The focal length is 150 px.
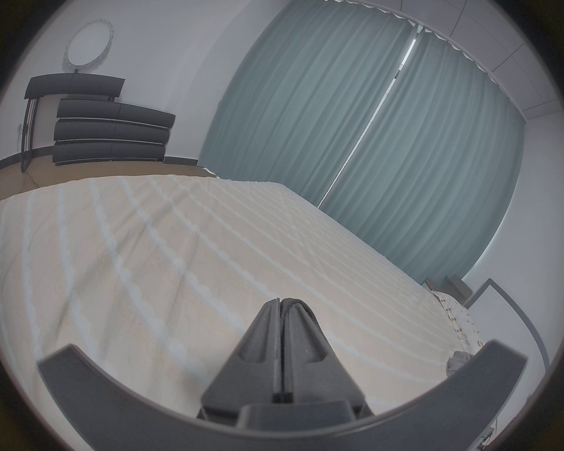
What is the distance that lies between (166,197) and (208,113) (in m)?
1.81

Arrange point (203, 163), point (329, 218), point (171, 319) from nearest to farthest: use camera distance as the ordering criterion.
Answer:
1. point (171, 319)
2. point (329, 218)
3. point (203, 163)

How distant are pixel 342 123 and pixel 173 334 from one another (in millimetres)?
1511

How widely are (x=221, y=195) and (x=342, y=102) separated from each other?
4.333 feet

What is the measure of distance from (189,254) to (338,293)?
1.060 feet

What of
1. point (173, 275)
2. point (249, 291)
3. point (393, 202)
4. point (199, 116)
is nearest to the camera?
point (173, 275)

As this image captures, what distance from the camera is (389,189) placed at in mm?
1064

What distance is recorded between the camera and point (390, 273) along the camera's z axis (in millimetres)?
662

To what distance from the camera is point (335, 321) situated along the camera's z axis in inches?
9.74

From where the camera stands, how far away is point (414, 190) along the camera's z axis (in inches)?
38.59

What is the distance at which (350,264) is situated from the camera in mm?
504

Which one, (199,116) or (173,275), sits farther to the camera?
(199,116)

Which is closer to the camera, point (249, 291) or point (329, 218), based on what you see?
point (249, 291)

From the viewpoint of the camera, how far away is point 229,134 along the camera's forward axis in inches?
59.95

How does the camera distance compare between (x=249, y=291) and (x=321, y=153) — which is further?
(x=321, y=153)

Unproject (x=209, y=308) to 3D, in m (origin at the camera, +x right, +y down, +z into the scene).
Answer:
(-0.092, 0.106, 0.168)

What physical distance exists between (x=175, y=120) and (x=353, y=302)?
6.723 feet

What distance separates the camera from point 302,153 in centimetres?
127.9

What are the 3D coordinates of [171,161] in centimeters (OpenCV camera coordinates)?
(-131.5, -76.0, 148.5)

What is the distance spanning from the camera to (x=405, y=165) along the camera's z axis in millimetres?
964

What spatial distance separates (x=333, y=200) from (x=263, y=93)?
130.8cm

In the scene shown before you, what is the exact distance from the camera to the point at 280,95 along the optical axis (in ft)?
3.96

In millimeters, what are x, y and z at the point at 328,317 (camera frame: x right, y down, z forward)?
(89, 173, 249)
